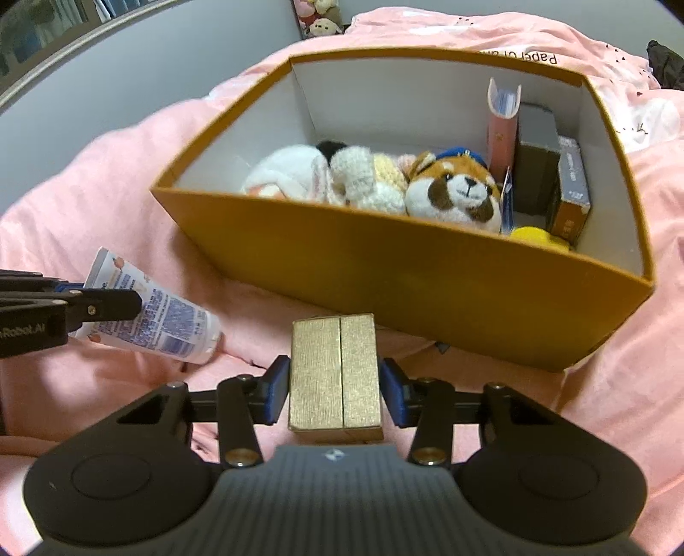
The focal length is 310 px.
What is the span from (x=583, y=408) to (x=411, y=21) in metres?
1.03

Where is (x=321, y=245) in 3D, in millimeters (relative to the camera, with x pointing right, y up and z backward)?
(-8, 21, -159)

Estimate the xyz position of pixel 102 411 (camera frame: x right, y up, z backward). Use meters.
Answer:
(-0.179, -0.094, -0.182)

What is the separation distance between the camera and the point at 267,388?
0.327ft

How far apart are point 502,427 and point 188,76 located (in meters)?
1.57

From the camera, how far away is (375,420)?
4.54 inches

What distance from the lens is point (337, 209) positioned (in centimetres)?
12.9

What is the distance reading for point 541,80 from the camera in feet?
0.61

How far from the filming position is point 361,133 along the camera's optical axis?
1.097 feet

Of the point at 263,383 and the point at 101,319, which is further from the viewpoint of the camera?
the point at 101,319

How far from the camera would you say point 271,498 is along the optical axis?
4.5 cm

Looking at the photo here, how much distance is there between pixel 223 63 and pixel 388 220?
1623 mm

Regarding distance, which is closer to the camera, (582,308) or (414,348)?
(582,308)

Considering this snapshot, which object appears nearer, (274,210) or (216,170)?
(274,210)

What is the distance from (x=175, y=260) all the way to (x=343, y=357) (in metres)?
0.18

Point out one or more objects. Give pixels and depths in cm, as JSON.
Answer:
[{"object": "open orange box", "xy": [428, 278], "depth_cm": 14.6}, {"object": "upright pink book", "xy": [502, 128], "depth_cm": 17.5}, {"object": "small gold box", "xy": [336, 372], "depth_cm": 12.9}, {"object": "tube", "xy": [163, 325], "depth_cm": 18.9}]

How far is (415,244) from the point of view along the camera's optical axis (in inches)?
5.03

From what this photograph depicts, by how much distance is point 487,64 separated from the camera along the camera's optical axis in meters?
0.20
